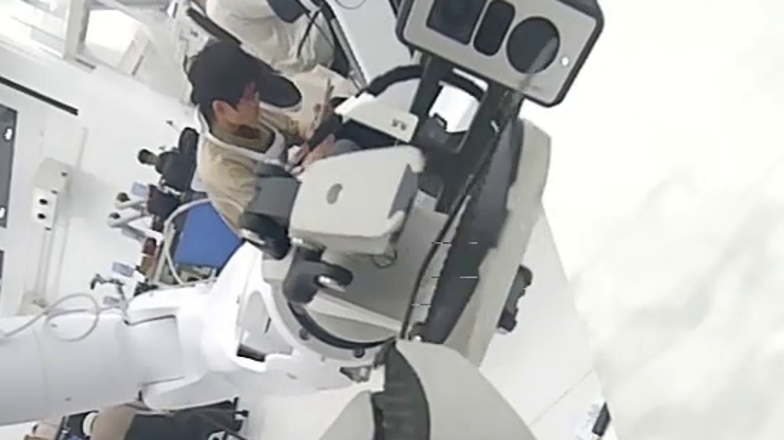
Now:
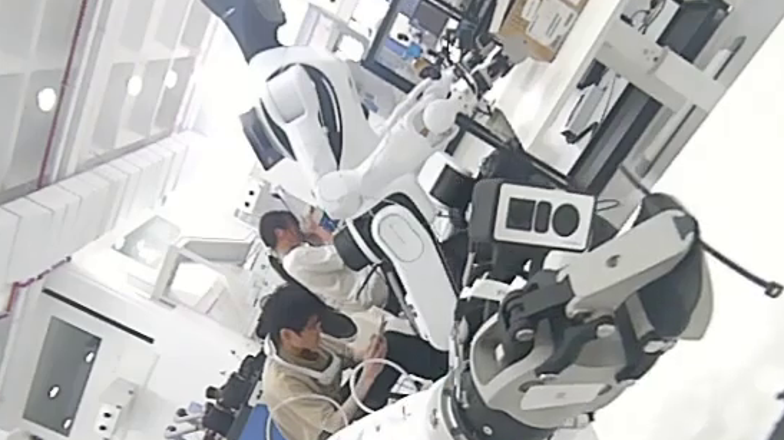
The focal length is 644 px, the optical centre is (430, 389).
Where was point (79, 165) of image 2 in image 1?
out of view
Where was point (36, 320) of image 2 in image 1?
out of view
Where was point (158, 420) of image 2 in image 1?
[100, 206]
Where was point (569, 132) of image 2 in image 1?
out of view
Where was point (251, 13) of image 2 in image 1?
out of view
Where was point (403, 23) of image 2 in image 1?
out of view
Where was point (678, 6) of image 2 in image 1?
out of view
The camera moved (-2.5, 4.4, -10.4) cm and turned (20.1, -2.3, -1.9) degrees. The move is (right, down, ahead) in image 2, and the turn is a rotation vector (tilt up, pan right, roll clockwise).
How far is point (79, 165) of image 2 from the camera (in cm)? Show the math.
Same point in image 1: out of view, so can't triangulate
Estimated depth ≈ 485.7 cm
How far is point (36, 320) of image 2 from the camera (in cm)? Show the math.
Same point in image 1: out of view, so can't triangulate
Estimated depth ≈ 471.1 cm
